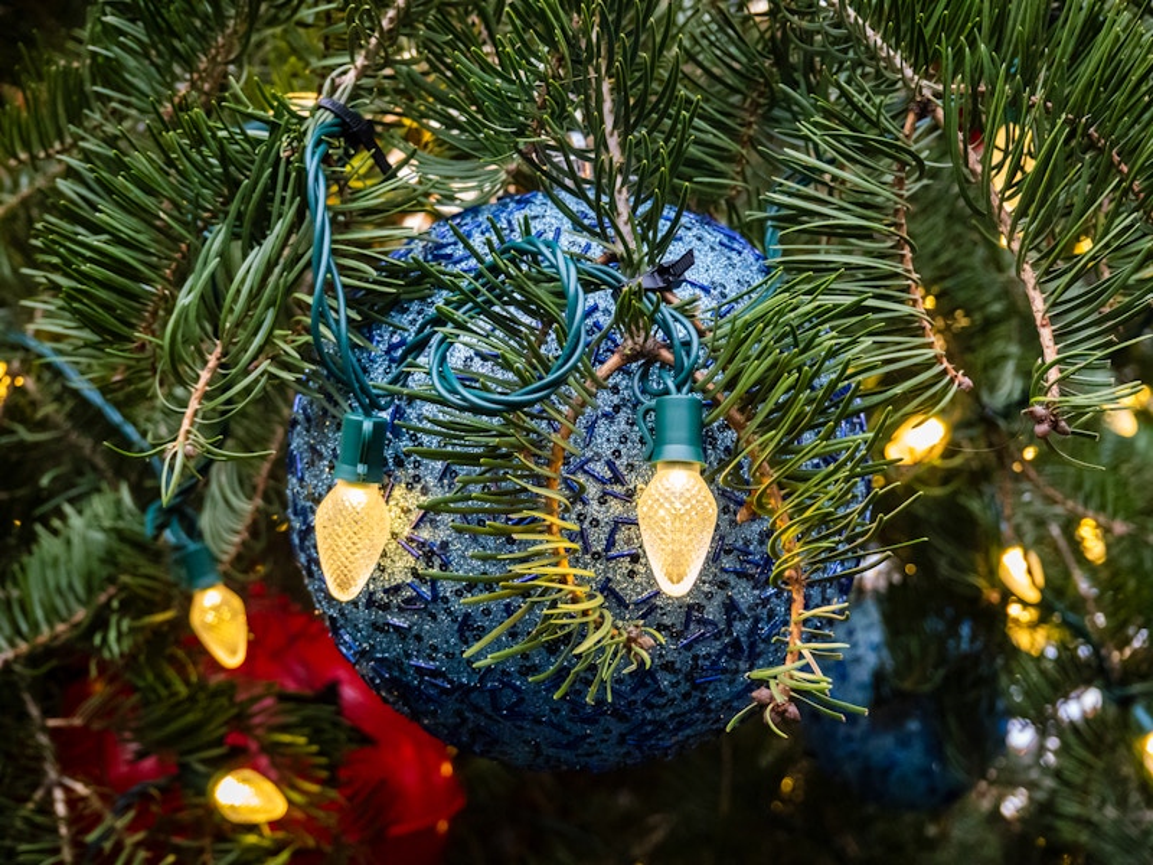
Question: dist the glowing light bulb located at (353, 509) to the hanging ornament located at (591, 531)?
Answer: It's about 6.1 centimetres.

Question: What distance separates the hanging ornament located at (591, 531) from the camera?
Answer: The camera is 42.6 centimetres from the hanging ornament located at (591, 531).

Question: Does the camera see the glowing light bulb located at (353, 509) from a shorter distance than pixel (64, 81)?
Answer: yes

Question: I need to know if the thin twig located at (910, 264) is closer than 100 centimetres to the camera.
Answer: yes

